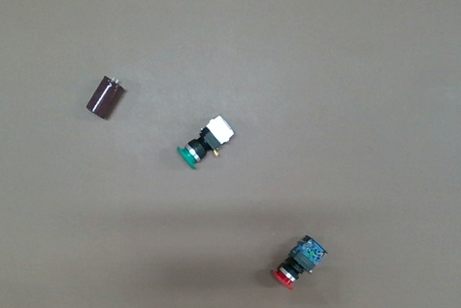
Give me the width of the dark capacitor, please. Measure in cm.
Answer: roughly 3.3 centimetres
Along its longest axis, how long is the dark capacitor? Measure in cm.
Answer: About 5.5 centimetres.
